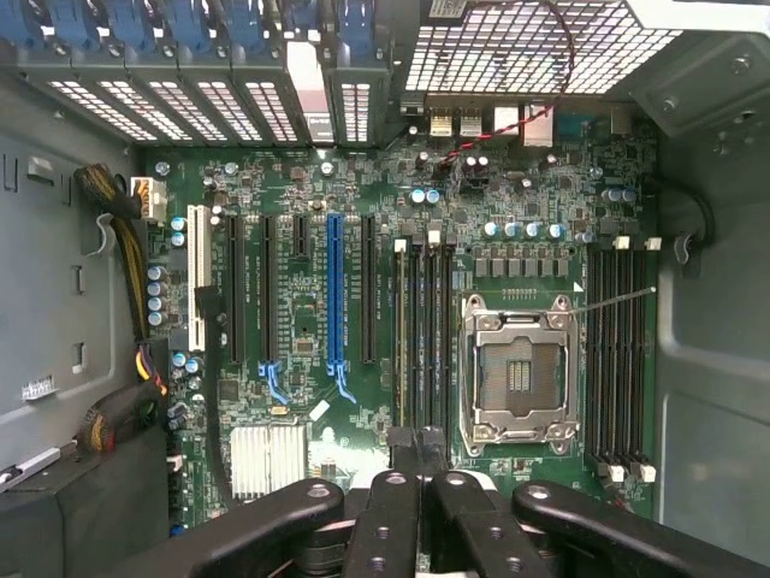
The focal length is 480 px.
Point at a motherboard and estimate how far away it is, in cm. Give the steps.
Position in the image: (404, 288)
Endpoints: (153, 330), (654, 318)
Size in the image = √((654 − 153)² + (330 − 318)²) = 501 px
Physical size ≈ 31.8 cm
Distance from the camera = focal length × physical size ÷ size in the image = 480 × 31.8 ÷ 501 = 30.5 cm
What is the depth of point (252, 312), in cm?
29.4
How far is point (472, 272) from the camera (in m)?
0.30
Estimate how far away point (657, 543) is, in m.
0.08
